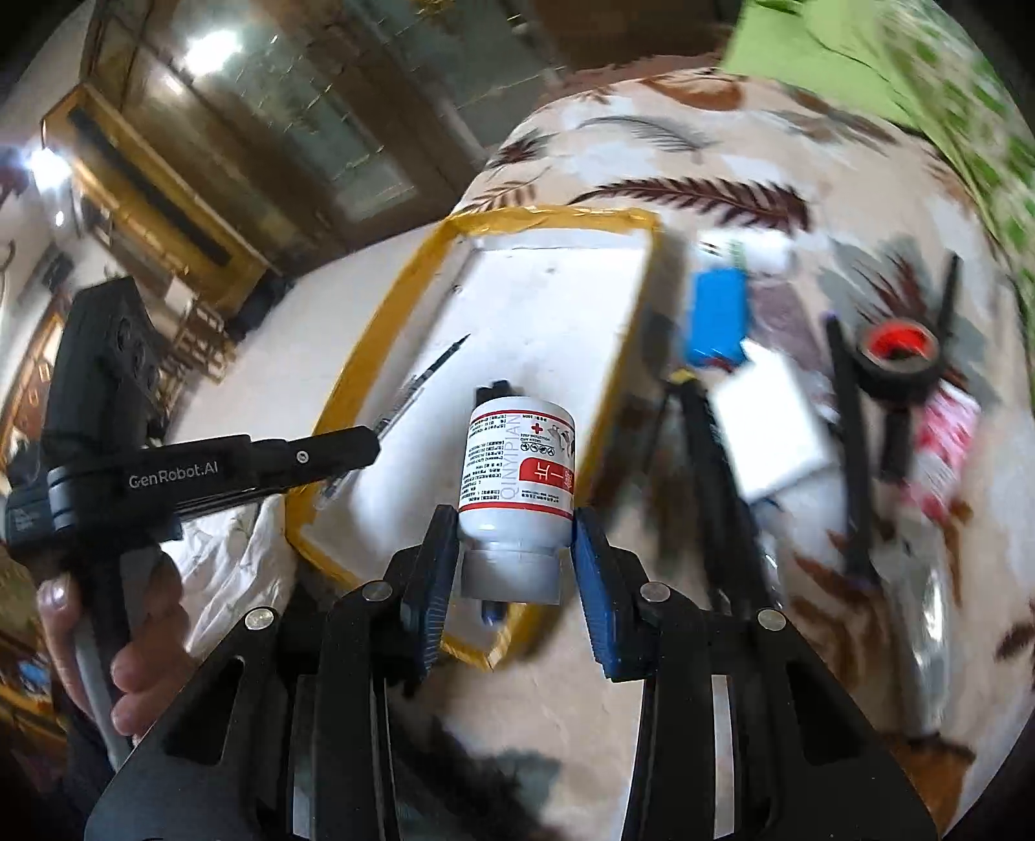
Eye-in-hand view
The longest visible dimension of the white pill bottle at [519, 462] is 61 millimeters.
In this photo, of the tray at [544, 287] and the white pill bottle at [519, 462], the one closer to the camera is the white pill bottle.
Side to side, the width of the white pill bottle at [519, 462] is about 33 millimeters.
